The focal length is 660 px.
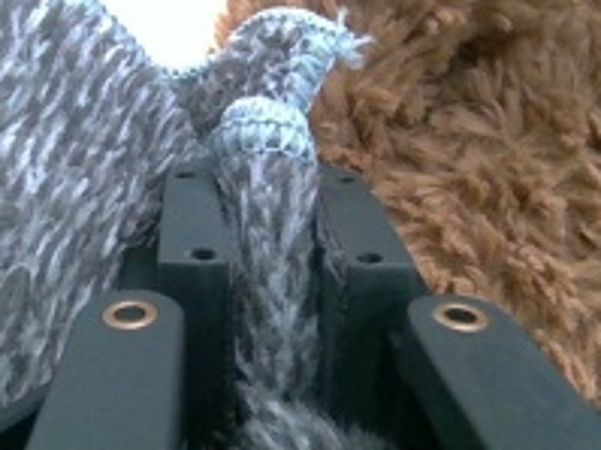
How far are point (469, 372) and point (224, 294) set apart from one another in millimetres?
31

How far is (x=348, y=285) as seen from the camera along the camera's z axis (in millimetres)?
82

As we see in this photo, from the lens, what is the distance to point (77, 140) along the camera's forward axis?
0.330 ft

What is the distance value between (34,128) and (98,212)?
1.6 cm

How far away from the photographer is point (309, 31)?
12.5 centimetres

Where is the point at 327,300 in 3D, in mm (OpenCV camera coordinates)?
(3, 10, 88)

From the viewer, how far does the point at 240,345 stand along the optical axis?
0.289 ft

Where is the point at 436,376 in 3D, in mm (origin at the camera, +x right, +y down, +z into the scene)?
(13, 15, 67)

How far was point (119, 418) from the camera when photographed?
5.8 cm

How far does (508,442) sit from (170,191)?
0.198ft

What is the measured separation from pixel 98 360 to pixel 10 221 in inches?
1.52

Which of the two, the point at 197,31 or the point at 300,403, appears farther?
the point at 197,31

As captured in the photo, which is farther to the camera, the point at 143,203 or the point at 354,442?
the point at 143,203

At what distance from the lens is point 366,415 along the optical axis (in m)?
0.085

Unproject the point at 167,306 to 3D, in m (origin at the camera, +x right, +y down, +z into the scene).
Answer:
(-0.015, 0.009, 0.075)

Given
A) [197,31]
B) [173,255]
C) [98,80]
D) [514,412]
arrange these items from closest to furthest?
1. [514,412]
2. [173,255]
3. [98,80]
4. [197,31]

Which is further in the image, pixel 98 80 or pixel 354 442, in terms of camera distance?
pixel 98 80

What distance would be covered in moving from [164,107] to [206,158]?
0.013 metres

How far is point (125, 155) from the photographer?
0.106m

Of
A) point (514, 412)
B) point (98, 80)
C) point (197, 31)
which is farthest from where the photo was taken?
point (197, 31)

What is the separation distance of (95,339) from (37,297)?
3.1cm

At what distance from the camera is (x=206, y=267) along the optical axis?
0.265ft

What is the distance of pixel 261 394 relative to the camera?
8.6 centimetres
